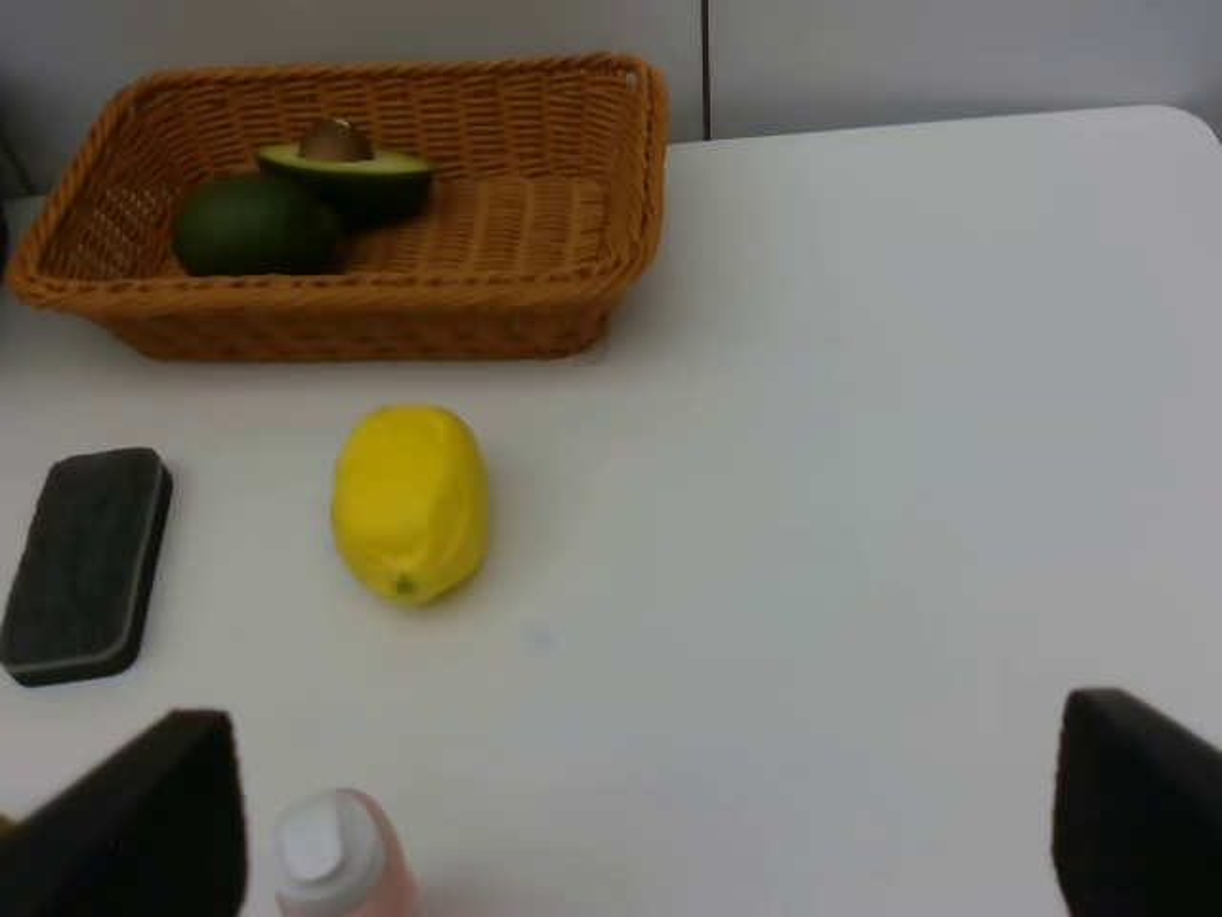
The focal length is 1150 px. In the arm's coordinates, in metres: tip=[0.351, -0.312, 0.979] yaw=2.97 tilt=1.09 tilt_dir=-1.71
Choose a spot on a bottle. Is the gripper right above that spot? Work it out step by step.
Bottle: at (337, 858)
Spot straight below the gripper: below the picture
Error right in the picture ≈ -0.079 m
Error up in the picture ≈ 0.051 m
Picture right, in the arm's axes = (cos(yaw), sin(yaw)) = (cos(2.97), sin(2.97)) = (-0.985, 0.171)
Picture up, in the arm's axes = (-sin(yaw), cos(yaw)) = (-0.171, -0.985)
Move = error right · picture right + error up · picture up = -0.079 · (-0.985, 0.171) + 0.051 · (-0.171, -0.985) = (0.069, -0.064) m
New position = tip + move = (0.351, -0.312) + (0.069, -0.064) = (0.420, -0.376) m
Distance to move = √(0.069² + (-0.064)²) = 0.094 m
Lined up (within 0.02 m)? 0.094 ≥ 0.02, so no
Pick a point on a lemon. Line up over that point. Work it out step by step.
Lemon: at (409, 505)
Spot straight below the gripper: below the picture
Error right in the picture ≈ -0.091 m
Error up in the picture ≈ 0.207 m
Picture right, in the arm's axes = (cos(yaw), sin(yaw)) = (cos(2.97), sin(2.97)) = (-0.985, 0.171)
Picture up, in the arm's axes = (-sin(yaw), cos(yaw)) = (-0.171, -0.985)
Move = error right · picture right + error up · picture up = -0.091 · (-0.985, 0.171) + 0.207 · (-0.171, -0.985) = (0.054, -0.219) m
New position = tip + move = (0.351, -0.312) + (0.054, -0.219) = (0.405, -0.531) m
Distance to move = √(0.054² + (-0.219)²) = 0.226 m
Already lined up (within 0.02 m)? 0.226 ≥ 0.02, so no
